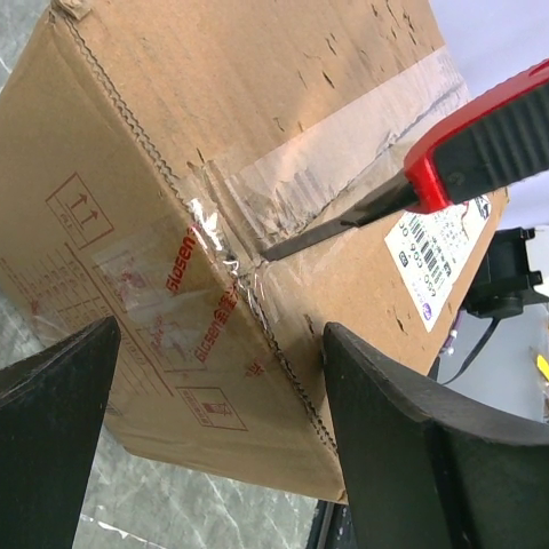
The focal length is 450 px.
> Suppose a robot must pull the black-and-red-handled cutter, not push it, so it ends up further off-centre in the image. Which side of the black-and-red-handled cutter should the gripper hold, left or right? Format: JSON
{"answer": "right"}
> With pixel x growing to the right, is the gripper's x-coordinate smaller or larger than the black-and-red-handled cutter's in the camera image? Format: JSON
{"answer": "smaller"}
